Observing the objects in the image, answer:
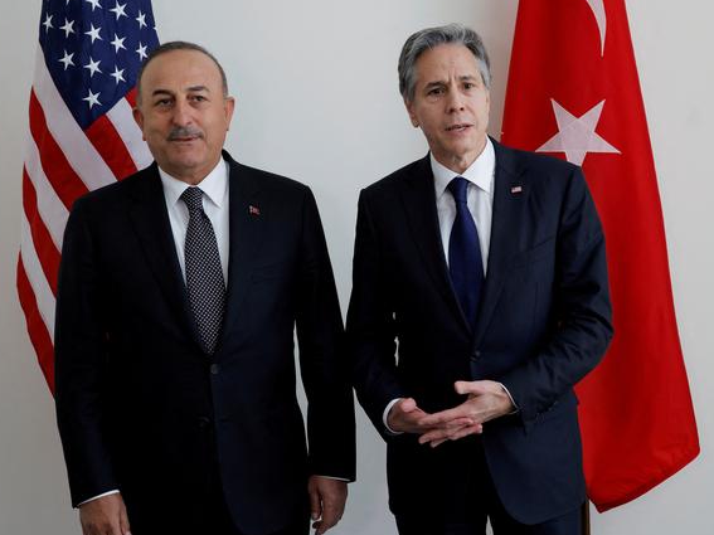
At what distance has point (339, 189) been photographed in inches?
97.0

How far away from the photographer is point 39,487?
2606 mm

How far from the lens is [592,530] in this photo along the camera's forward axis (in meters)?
2.45

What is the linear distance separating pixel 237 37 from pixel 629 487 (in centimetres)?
179

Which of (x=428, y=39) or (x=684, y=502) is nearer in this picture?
(x=428, y=39)

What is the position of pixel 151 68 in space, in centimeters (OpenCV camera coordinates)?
(-45, -43, 171)

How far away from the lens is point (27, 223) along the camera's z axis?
2.25 meters

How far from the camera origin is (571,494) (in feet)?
5.07

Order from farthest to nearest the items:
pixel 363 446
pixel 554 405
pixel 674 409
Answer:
1. pixel 363 446
2. pixel 674 409
3. pixel 554 405

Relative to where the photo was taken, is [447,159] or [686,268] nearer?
[447,159]

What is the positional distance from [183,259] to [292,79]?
100 centimetres

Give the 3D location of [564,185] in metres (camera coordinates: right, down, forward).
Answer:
(0.43, -0.17, 1.59)

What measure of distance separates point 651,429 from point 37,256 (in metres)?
1.78

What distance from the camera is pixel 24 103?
2.56 metres

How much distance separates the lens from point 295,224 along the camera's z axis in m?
1.74

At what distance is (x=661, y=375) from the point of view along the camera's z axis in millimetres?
2078

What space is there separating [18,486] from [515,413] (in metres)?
1.88

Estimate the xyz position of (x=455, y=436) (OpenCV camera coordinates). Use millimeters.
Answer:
(187, 321, 1462)

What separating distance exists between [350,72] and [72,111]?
2.75 ft

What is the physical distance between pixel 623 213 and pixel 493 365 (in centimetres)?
80

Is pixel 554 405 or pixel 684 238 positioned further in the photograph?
pixel 684 238

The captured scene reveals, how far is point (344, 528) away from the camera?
2527mm

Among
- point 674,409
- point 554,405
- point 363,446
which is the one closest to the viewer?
point 554,405
